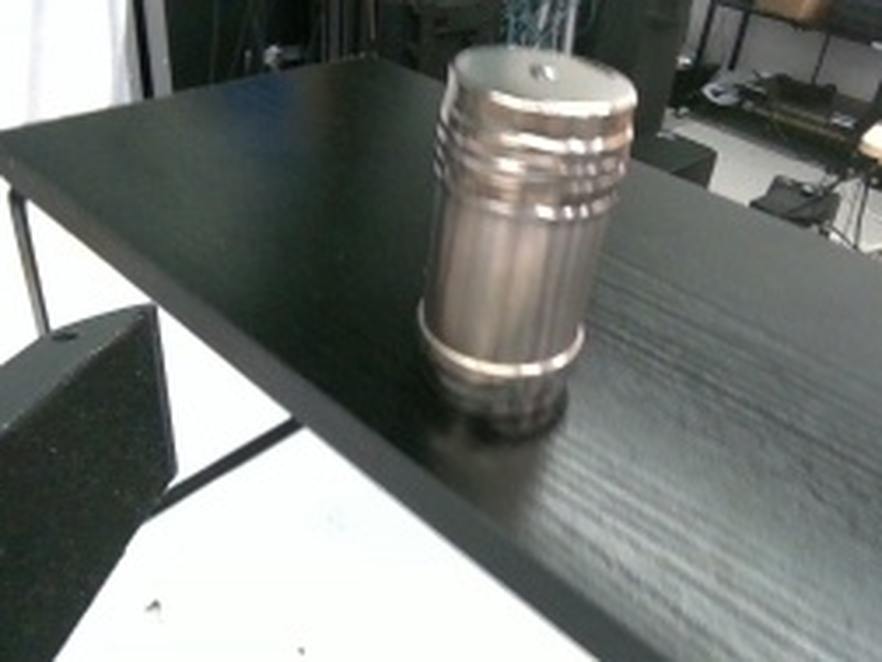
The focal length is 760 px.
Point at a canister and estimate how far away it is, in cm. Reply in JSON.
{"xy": [526, 232], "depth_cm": 15.8}
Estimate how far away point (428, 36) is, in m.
1.93
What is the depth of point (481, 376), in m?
0.18
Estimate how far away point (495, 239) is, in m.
0.16
